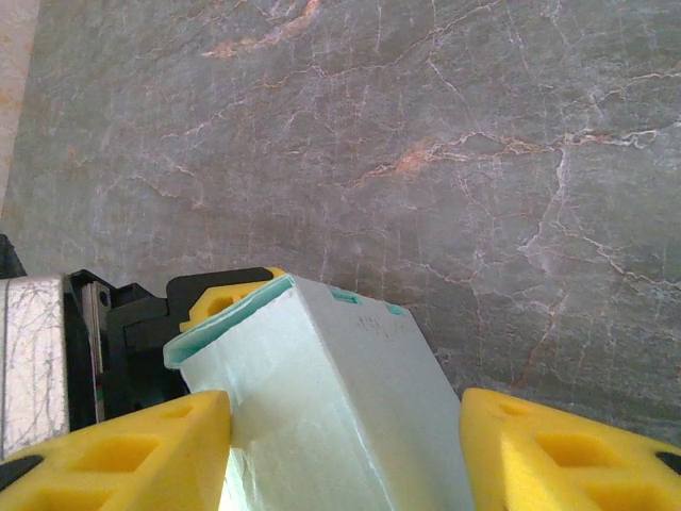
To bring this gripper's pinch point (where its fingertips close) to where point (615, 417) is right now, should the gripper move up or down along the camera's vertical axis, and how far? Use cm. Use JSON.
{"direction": "down", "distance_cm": 2.0}

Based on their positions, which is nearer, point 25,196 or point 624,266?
point 624,266

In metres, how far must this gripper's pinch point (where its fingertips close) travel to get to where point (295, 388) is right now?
0.01

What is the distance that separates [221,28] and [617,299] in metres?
0.27

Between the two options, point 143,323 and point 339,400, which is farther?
point 143,323

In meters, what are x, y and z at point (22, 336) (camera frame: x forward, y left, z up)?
(0.087, 0.068, -0.018)

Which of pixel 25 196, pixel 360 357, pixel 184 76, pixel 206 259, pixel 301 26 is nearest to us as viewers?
pixel 360 357

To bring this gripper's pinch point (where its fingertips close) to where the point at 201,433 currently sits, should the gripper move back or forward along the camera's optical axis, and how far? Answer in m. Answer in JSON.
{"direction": "back", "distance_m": 0.017}

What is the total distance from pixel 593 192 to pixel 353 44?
0.437 feet

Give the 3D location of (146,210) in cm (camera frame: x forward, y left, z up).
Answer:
(31.7, 15.2, 3.2)

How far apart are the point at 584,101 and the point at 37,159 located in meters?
0.53

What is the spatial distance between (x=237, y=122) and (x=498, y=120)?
161 millimetres

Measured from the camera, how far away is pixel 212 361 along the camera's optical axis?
10.7 cm

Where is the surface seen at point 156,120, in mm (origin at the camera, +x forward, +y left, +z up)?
(315, 143, 100)

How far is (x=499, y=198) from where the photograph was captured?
162 millimetres

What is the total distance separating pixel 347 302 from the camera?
12.4 centimetres

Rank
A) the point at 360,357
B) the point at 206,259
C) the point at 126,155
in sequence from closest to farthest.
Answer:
the point at 360,357 → the point at 206,259 → the point at 126,155

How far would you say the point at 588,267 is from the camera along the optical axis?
14.3cm

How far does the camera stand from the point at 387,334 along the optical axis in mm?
137

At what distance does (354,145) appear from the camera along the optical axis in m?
0.20

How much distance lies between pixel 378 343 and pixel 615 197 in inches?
3.73

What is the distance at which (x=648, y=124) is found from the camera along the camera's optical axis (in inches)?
5.31

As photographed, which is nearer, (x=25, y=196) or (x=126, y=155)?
(x=126, y=155)

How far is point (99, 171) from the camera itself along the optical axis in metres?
0.37

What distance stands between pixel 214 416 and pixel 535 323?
119 millimetres

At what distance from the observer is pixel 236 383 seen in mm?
102

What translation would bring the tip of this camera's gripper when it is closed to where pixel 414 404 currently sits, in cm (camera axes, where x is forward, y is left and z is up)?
(2.4, -1.9, -0.8)
